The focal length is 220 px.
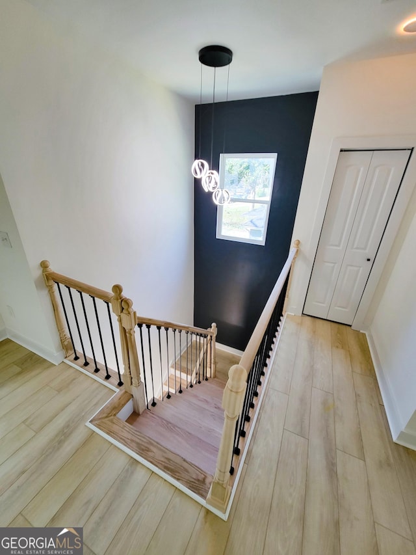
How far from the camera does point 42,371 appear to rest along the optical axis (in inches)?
77.7

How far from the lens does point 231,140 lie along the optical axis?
3.38 metres

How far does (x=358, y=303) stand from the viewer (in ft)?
8.75

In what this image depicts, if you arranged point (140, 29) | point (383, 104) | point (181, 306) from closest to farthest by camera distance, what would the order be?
point (140, 29) → point (383, 104) → point (181, 306)

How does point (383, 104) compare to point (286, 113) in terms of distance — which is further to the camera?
point (286, 113)

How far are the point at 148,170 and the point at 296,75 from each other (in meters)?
1.89

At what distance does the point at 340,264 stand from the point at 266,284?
4.47 ft

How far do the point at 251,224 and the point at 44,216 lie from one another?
9.34ft

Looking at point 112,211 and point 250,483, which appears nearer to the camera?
point 250,483

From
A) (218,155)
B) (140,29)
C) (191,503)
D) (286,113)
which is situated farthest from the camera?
(218,155)

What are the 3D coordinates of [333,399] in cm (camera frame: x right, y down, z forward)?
(102, 99, 182)

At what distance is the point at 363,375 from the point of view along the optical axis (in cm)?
205

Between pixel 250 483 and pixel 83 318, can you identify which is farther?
pixel 83 318

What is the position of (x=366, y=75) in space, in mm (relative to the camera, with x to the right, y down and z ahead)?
(1446, -1846, 2045)

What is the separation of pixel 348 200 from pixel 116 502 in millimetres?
3163

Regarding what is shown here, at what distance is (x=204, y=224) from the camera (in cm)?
402

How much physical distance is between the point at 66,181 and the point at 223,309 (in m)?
3.28

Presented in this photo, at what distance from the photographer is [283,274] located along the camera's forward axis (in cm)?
212

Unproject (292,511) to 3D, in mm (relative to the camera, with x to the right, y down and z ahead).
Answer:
(449, 1235, 1185)

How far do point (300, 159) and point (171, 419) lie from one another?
3.56 meters

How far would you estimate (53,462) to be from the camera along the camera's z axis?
54.1 inches

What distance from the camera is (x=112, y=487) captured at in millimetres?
1266

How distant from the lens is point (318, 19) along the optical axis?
1.48 m
